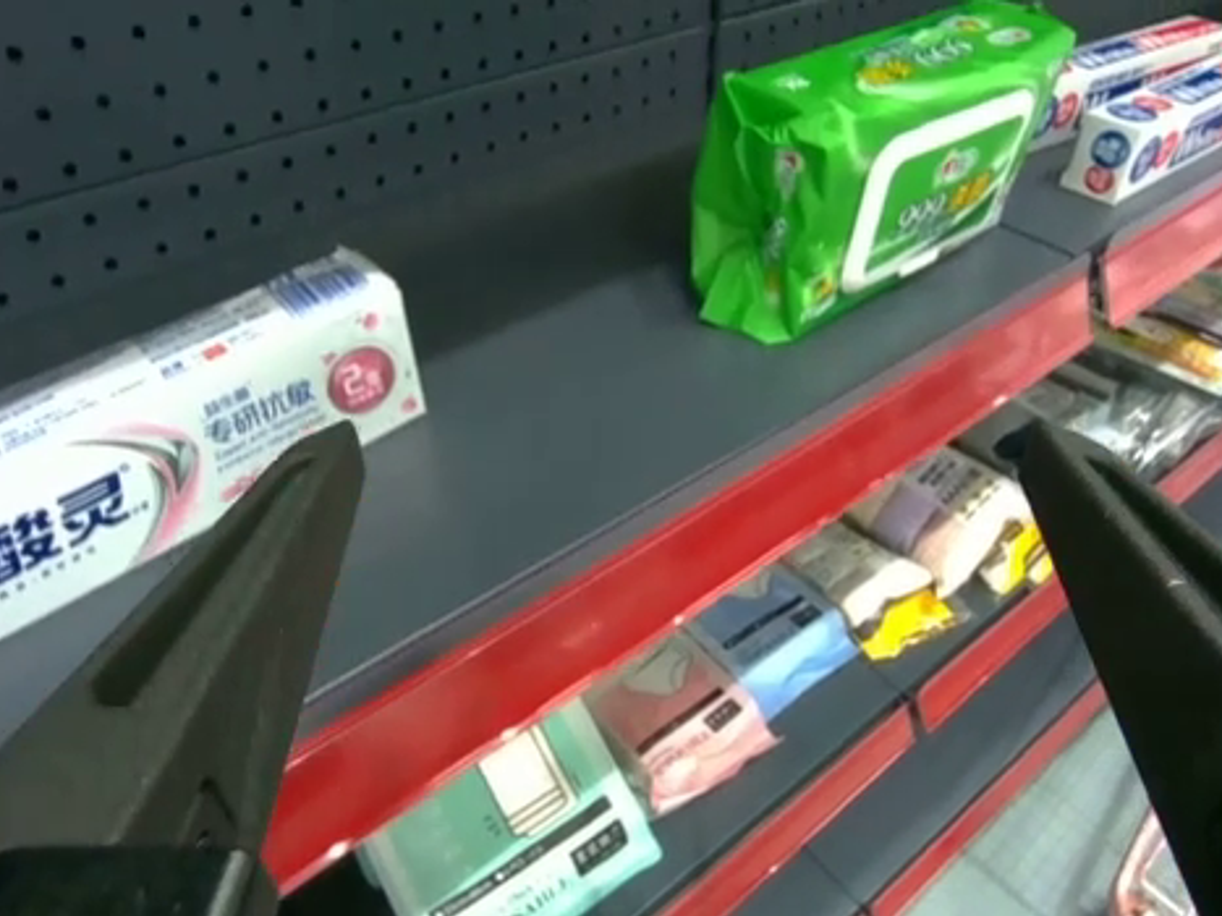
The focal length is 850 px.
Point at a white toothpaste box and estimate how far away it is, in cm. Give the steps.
Position in the image: (108, 498)
Endpoints: (71, 363), (149, 558)
Apparent span = sqrt((149 - 71)^2 + (558 - 363)^2) = 210 px
Physical span ≈ 7.2 cm
Distance from the camera = focal length * physical span / apparent span = 850 * 7.2 / 210 = 29.1 cm
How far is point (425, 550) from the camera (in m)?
0.305
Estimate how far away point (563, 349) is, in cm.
39.5
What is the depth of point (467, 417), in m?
0.361
